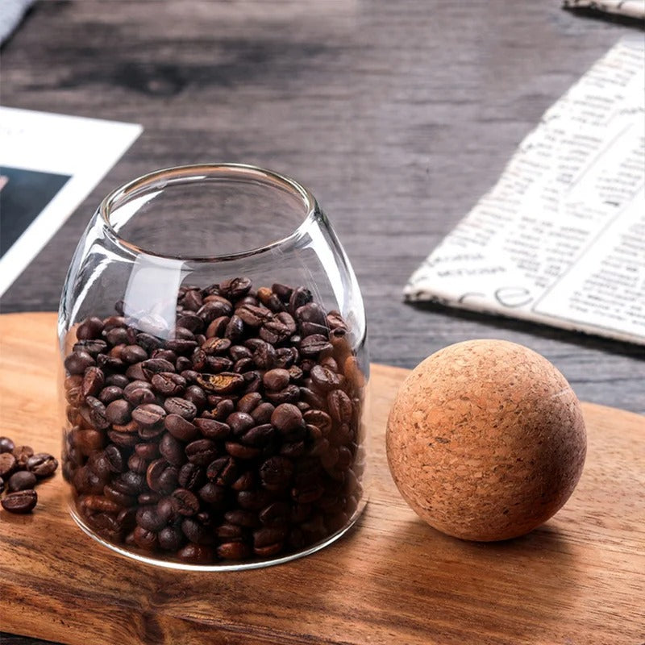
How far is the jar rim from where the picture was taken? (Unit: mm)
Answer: 617 millimeters.
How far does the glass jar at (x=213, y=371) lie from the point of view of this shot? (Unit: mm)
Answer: 551 millimeters.
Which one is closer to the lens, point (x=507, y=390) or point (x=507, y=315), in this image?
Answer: Point (x=507, y=390).
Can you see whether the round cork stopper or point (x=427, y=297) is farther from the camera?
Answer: Point (x=427, y=297).
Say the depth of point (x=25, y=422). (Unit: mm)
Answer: 640 millimeters.
